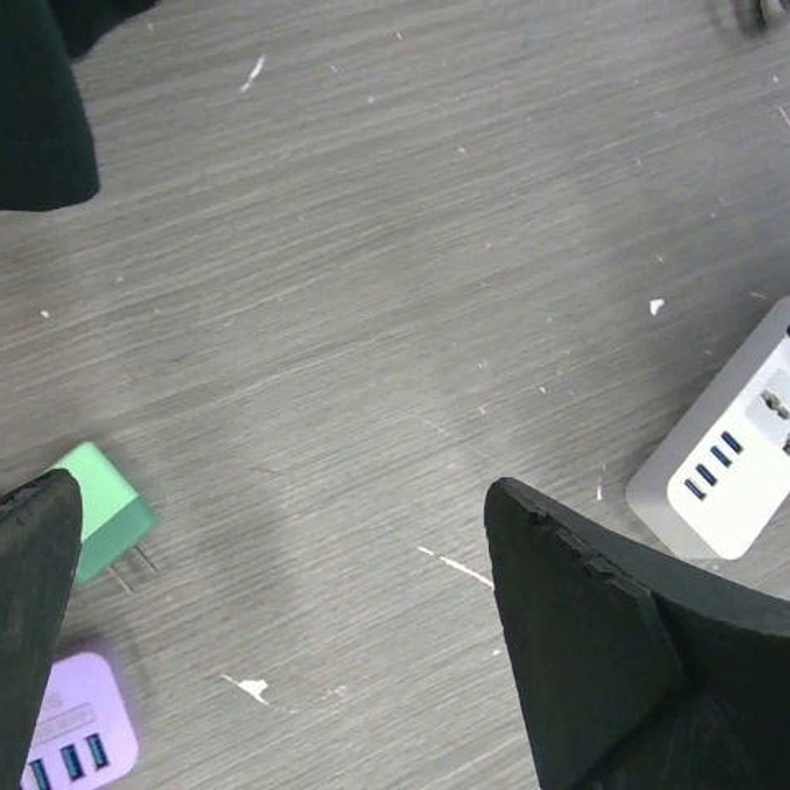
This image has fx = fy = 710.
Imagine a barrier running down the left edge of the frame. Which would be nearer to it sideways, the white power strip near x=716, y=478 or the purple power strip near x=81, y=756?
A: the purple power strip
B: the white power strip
A

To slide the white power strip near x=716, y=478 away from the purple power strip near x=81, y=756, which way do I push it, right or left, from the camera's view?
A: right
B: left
A

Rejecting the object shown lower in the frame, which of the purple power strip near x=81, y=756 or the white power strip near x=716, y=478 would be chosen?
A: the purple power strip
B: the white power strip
B

